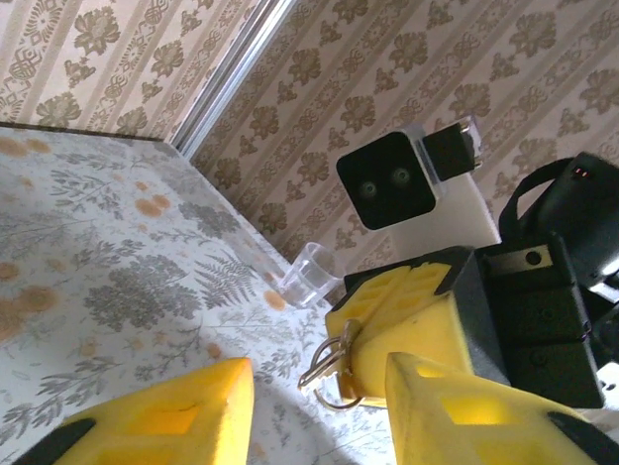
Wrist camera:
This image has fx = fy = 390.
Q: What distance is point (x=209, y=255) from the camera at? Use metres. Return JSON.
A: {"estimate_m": 0.594}
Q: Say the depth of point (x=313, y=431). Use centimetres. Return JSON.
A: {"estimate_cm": 45.9}
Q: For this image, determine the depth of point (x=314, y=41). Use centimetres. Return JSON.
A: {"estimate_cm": 72.9}
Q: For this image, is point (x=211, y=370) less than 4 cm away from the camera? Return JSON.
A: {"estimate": false}
